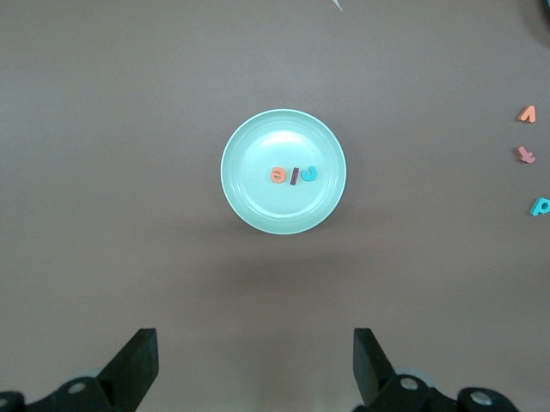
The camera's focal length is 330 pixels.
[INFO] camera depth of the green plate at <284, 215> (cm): 55.1
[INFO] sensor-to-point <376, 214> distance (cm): 55.9
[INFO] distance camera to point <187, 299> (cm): 59.3
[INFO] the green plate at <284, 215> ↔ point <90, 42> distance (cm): 40.7
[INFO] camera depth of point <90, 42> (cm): 51.4
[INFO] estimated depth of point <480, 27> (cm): 50.2
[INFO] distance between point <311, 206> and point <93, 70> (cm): 40.9
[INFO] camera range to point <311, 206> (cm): 54.7
